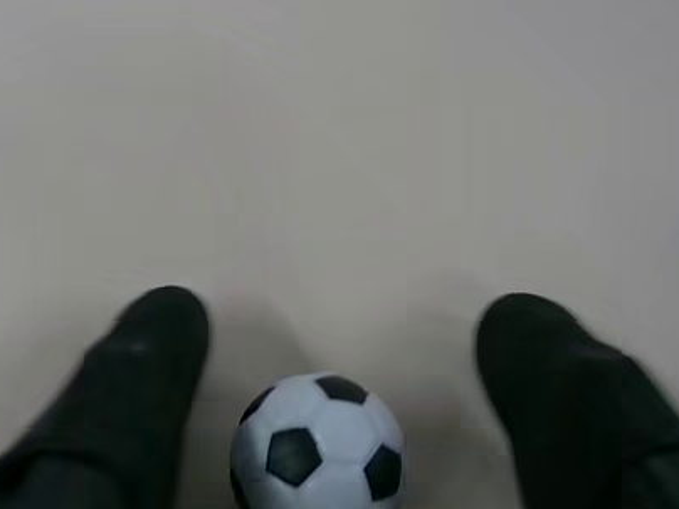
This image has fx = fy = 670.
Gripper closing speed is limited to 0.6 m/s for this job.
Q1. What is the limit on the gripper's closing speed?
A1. 0.6 m/s

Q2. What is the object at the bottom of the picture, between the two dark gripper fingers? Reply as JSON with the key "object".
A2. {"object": "soccer ball"}

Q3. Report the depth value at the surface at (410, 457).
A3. approximately 9.5cm

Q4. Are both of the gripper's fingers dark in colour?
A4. Yes, both fingers are dark, close to black.

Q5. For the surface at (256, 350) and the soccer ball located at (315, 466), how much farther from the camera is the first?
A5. approximately 2.1cm

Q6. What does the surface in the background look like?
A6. It is a plain, smooth, light grey surface.

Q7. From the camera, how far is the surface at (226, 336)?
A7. approximately 10.5cm

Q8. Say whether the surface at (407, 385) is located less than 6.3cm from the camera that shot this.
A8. nope

